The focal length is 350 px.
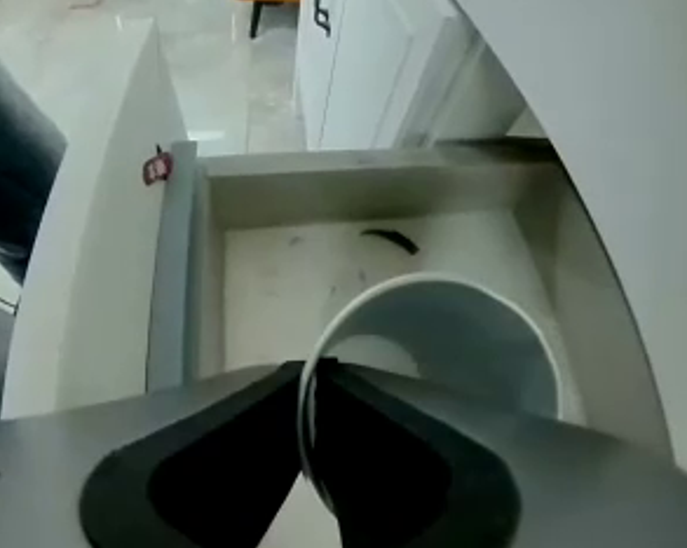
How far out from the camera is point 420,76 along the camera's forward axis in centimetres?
17.4

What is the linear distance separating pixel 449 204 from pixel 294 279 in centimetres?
11.3

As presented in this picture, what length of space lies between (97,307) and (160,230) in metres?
0.058

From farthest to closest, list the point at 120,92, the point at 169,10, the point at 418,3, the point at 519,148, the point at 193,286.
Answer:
the point at 169,10
the point at 519,148
the point at 418,3
the point at 193,286
the point at 120,92

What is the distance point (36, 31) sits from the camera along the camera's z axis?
2.933ft

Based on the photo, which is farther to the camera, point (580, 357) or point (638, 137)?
point (580, 357)

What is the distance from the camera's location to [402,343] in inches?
5.42

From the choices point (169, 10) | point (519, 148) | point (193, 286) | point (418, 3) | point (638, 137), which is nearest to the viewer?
point (638, 137)

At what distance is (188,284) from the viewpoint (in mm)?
130

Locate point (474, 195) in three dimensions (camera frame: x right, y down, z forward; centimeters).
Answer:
(8.8, -4.9, 22.1)

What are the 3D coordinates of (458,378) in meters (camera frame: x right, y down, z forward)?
(0.044, 0.041, 0.136)

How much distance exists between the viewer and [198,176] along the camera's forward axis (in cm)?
15.0

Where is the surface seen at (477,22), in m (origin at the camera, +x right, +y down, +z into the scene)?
(0.060, -0.103, 0.119)

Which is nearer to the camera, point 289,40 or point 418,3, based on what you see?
point 418,3

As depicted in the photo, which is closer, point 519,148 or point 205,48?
point 519,148

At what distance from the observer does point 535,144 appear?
0.684 feet

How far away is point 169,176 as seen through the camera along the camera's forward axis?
0.460ft

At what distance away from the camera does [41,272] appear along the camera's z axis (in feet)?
0.233

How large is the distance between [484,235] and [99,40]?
1463mm

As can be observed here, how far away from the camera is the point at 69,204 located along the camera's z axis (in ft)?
0.255

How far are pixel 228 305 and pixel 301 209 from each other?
7.2 centimetres

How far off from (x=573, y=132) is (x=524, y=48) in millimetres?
38

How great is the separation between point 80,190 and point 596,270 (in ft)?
0.812
